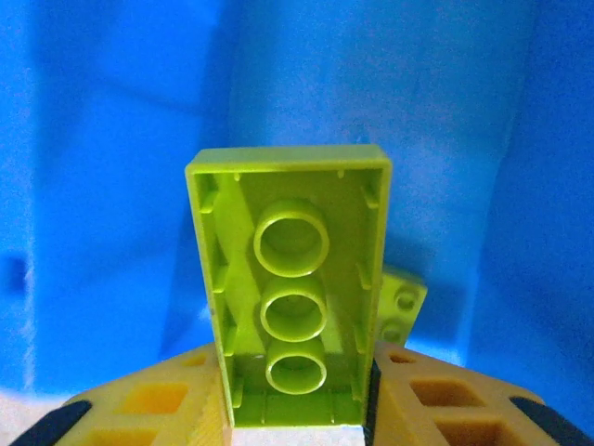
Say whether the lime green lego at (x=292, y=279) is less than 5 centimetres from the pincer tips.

Yes.

